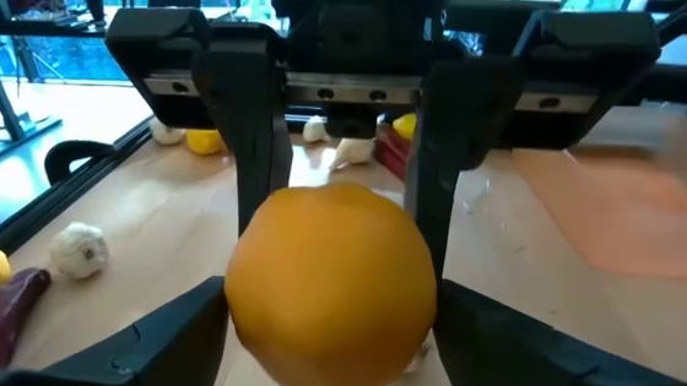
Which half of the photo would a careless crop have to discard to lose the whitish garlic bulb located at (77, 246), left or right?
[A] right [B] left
B
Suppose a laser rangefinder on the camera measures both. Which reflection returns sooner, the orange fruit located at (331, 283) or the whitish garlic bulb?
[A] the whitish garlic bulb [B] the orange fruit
B
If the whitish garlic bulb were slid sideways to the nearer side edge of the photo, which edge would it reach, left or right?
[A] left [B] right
A
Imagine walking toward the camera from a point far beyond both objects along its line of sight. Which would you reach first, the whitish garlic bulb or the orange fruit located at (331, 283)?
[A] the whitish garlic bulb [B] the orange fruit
A
